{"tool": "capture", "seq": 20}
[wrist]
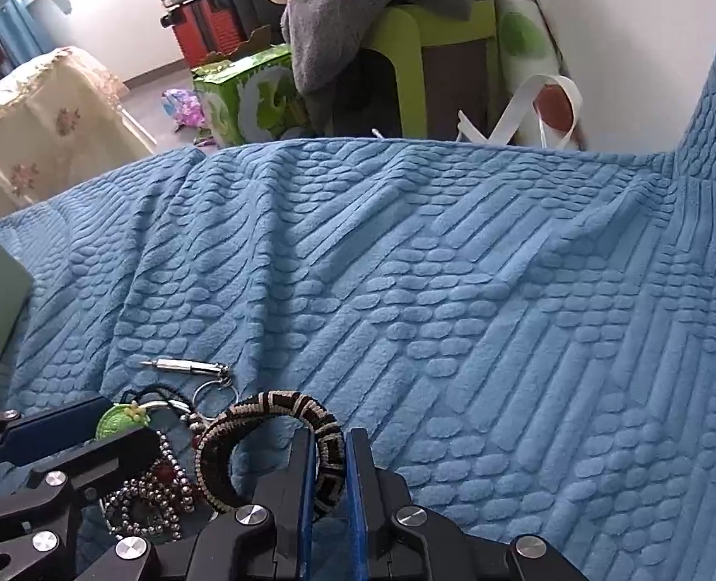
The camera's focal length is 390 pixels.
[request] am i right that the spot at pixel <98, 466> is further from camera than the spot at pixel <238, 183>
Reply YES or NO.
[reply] NO
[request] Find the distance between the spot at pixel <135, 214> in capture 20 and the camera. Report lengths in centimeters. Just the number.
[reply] 22.0
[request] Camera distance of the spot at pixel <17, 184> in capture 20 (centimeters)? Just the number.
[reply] 39.7
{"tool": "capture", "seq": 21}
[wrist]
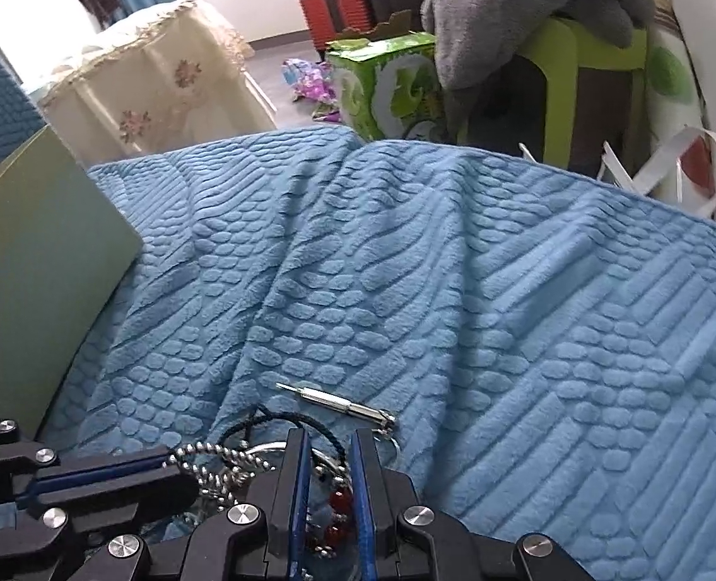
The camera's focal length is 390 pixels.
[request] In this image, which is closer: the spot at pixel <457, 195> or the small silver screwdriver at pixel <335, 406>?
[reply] small silver screwdriver at pixel <335, 406>
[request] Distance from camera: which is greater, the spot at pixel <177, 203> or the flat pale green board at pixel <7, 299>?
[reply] spot at pixel <177, 203>
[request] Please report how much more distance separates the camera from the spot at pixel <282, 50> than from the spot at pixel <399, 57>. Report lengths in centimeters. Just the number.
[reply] 124.7
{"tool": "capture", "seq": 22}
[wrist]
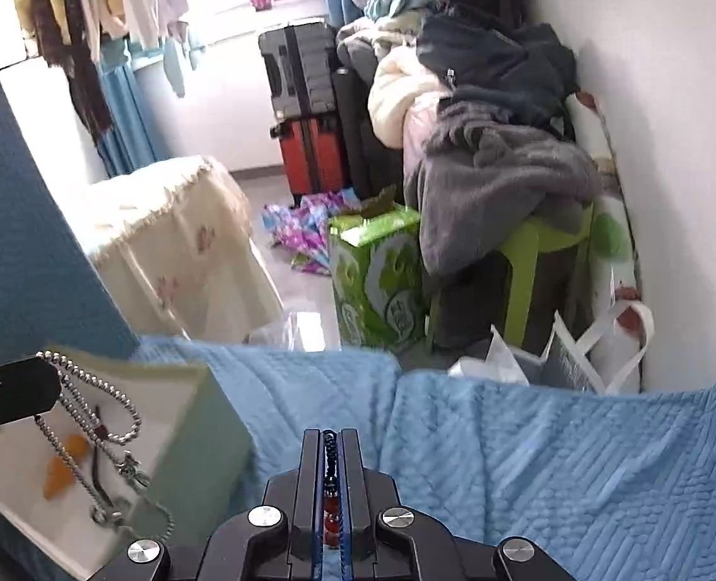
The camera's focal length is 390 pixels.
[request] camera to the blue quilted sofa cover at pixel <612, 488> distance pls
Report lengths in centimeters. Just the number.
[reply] 24.6
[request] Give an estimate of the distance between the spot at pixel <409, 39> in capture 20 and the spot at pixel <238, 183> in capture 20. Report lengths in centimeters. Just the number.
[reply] 35.8
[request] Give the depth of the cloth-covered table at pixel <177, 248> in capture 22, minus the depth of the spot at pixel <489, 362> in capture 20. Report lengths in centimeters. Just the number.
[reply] 47.4
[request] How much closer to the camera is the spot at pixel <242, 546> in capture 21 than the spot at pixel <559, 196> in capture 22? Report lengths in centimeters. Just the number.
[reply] 44.8
